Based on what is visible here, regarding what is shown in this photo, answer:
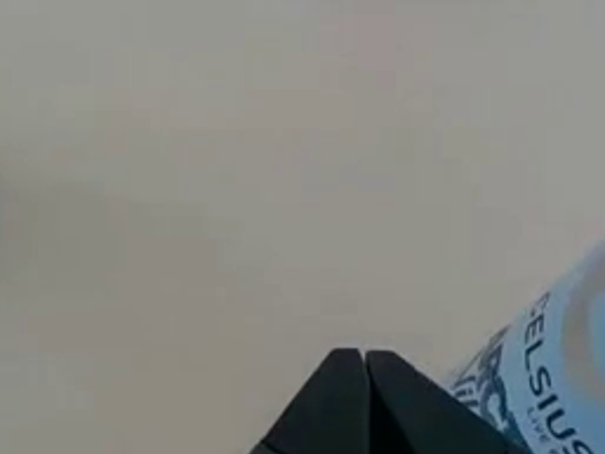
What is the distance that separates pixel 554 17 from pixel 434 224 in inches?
6.19

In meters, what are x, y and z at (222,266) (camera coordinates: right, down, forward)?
(-0.028, 0.014, 0.269)

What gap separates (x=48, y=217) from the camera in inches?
10.37

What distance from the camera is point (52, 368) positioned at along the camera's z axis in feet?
0.771

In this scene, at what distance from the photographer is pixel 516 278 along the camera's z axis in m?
0.297

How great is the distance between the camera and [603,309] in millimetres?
136

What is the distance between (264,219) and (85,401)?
9.3cm

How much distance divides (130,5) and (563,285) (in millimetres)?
240

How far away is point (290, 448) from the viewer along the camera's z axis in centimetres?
7.3

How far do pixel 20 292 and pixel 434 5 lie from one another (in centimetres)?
24.0

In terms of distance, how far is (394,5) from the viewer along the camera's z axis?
36.8cm

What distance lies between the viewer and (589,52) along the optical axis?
15.04 inches

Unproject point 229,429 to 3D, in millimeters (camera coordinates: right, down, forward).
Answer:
(-23, 64, 238)

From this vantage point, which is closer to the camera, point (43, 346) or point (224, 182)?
point (43, 346)

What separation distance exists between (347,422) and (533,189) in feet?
0.868

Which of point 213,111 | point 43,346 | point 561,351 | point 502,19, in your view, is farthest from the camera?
point 502,19

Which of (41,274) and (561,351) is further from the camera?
(41,274)

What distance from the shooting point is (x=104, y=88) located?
0.301 meters

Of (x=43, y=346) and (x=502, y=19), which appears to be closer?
(x=43, y=346)

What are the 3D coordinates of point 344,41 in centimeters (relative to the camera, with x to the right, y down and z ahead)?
(1.9, -8.4, 34.7)

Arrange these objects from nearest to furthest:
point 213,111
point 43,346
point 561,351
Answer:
point 561,351
point 43,346
point 213,111

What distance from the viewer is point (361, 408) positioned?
0.083 metres

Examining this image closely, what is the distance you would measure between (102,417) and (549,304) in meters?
0.139
